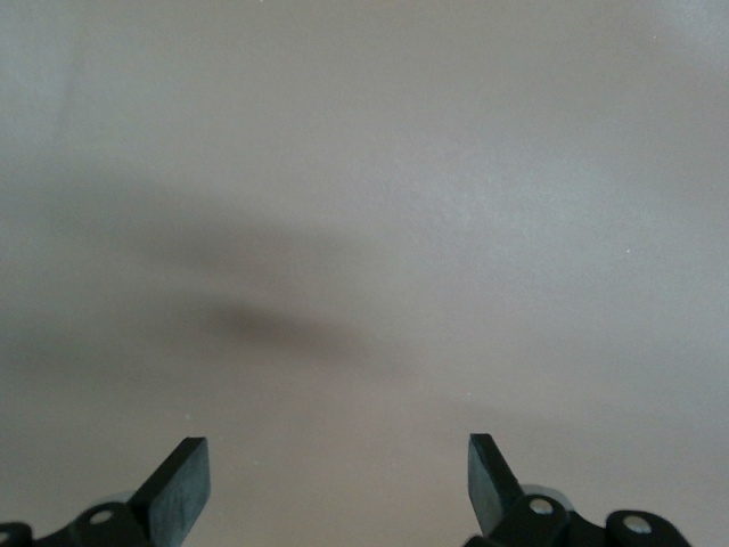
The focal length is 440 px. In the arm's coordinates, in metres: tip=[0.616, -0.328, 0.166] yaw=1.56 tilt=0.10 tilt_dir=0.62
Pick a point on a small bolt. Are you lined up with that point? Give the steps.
Small bolt: at (633, 523)
Spot straight below the gripper: (340, 322)
Offset right in the picture ≈ 0.065 m
Offset up in the picture ≈ 0.019 m, after correcting for the viewing angle (in raw pixels, the point is below the landing spot)
Picture right, in the arm's axes = (cos(yaw), sin(yaw)) = (cos(1.56), sin(1.56)) = (0.011, 1.000)
Picture up, in the arm's axes = (-sin(yaw), cos(yaw)) = (-1.000, 0.011)
Move = offset right × picture right + offset up × picture up = 0.065 × (0.011, 1.000) + 0.019 × (-1.000, 0.011) = (-0.018, 0.065) m
Target = tip + move = (0.616, -0.328) + (-0.018, 0.065) = (0.598, -0.263) m
Length of the move = √((-0.018)² + 0.065²) = 0.067 m
Lined up (within 0.02 m)? 0.067 ≥ 0.02, so no
